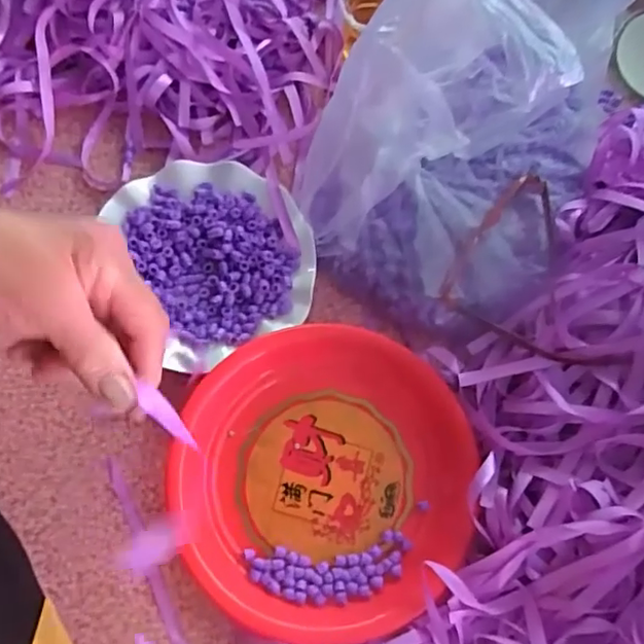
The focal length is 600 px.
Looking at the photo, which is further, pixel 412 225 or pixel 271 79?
pixel 271 79

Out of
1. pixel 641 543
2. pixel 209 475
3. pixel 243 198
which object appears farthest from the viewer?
pixel 243 198

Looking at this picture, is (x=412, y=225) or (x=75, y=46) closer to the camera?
(x=412, y=225)

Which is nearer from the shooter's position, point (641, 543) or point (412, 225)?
point (641, 543)

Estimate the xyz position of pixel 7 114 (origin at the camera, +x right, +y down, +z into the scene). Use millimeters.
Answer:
(-284, -187, 547)

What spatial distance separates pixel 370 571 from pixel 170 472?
0.563ft

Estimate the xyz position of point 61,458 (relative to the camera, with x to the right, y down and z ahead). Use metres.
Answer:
(-0.207, 0.108, 0.468)

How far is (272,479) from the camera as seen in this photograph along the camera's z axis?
465 mm

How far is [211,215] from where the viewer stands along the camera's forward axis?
51.0cm

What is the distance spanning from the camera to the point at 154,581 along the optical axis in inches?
17.48

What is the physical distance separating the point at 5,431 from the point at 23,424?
15mm

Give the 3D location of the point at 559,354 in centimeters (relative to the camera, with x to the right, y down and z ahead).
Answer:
(17.7, 2.5, 45.1)

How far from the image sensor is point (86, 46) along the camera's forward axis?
0.547 meters

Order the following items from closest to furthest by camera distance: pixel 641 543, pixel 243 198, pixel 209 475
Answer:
1. pixel 641 543
2. pixel 209 475
3. pixel 243 198

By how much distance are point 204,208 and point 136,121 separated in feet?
0.383

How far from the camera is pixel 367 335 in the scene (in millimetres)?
480

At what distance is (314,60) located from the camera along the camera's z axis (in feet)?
1.919

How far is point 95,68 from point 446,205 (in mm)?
335

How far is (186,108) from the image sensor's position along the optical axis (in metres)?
0.550

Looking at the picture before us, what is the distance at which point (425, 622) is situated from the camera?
42.6 cm

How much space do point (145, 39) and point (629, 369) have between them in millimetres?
491

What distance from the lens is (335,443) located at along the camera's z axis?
47.6cm

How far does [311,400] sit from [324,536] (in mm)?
106
